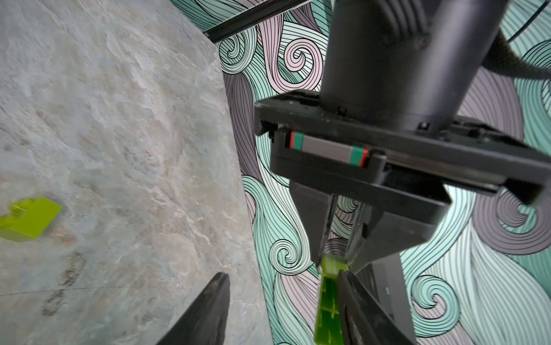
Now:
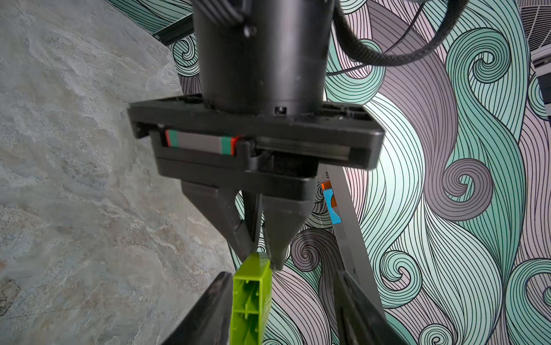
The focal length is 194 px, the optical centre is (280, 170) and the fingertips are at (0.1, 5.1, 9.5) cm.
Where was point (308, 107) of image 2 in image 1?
[446, 124]
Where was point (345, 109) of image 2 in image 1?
[477, 127]
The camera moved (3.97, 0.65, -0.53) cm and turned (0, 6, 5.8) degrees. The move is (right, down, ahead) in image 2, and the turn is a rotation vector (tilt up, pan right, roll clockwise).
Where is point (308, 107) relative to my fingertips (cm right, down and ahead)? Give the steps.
Same point in image 1: (446, 124)
Lens distortion: small
Without the rotation = (446, 124) rotated by (0, -6, -5.8) degrees = (409, 113)
Disparity in x = 409 - 308 = 101 px
Pixels from centre = 409 - 280 = 129 px
Depth = (focal length · move right - pixels from centre · move ahead) / disparity = (194 · 3.97 - 129 · (-0.53)) / 101 = (770.18 - (-68.37)) / 101 = 838.55 / 101 = 8.3 cm
Right of the camera ≈ 1.2 cm
Down from the camera ≈ -2.5 cm
Offset = (right, down, depth) - fingertips = (1.2, -2.5, 8.3) - (0.1, 5.1, 9.5) = (1.1, -7.6, -1.2) cm
Is that point where the fingertips would close? no
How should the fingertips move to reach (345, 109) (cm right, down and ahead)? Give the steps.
Same point in image 1: (477, 127)
Lens distortion: small
Without the rotation = (477, 127) rotated by (0, -6, -5.8) degrees = (435, 114)
Disparity in x = 435 - 345 = 90 px
Pixels from centre = 435 - 280 = 155 px
Depth = (focal length · move right - pixels from centre · move ahead) / disparity = (194 · 3.97 - 155 · (-0.53)) / 90 = (770.18 - (-82.15)) / 90 = 852.33 / 90 = 9.5 cm
Right of the camera ≈ 3.2 cm
Down from the camera ≈ -2.8 cm
Offset = (right, down, depth) - fingertips = (3.2, -2.8, 9.5) - (0.1, 5.1, 9.5) = (3.1, -7.9, 0.0) cm
Is that point where the fingertips would close? no
